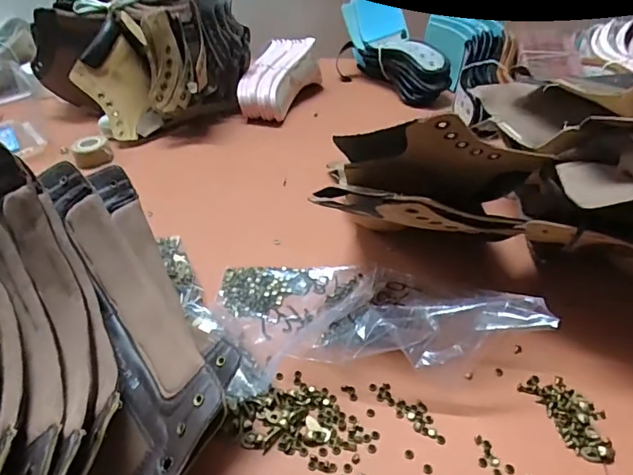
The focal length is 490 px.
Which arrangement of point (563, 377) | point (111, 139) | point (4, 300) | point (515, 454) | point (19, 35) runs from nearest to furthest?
point (4, 300) → point (515, 454) → point (563, 377) → point (111, 139) → point (19, 35)

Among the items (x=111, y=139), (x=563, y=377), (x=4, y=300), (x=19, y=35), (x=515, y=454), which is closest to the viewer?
(x=4, y=300)

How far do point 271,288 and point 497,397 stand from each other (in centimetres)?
20.4

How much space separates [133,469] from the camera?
0.25 m

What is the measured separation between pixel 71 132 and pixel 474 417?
732mm

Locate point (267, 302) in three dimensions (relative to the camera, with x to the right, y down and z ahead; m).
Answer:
(-0.042, 0.056, 0.426)

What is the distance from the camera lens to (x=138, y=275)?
0.33 metres

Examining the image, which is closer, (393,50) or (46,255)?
(46,255)

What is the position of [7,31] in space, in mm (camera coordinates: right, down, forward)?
(-573, -381, 905)

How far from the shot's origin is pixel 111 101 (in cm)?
69.9

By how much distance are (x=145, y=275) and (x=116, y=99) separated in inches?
18.54

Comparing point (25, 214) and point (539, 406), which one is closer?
point (25, 214)

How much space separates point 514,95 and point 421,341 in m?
0.32

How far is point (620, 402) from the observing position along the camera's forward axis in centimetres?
33.2

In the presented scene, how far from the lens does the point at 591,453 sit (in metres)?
0.30

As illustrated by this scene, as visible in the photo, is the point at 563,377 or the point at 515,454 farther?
the point at 563,377

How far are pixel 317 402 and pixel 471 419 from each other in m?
0.10

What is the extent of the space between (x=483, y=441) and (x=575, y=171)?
19.4cm

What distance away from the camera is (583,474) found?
0.30m

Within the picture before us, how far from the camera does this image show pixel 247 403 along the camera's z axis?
13.41 inches

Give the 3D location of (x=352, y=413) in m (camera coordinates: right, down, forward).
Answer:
(0.025, 0.120, 0.336)

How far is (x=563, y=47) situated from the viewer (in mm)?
690

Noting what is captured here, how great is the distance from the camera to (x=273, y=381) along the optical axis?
0.36 meters
